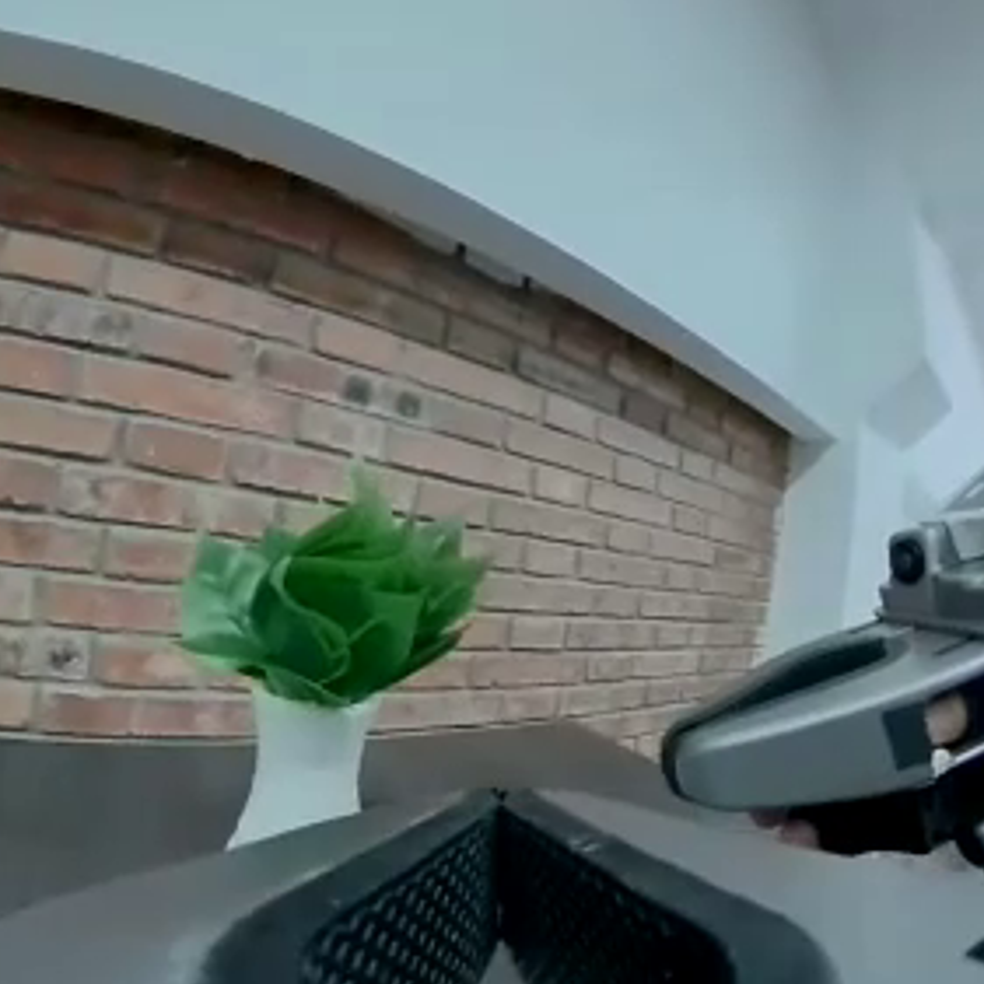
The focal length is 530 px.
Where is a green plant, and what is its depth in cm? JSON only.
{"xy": [330, 614], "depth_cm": 20.2}
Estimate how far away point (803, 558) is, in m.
1.262
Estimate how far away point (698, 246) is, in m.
0.815
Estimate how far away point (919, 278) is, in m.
1.038
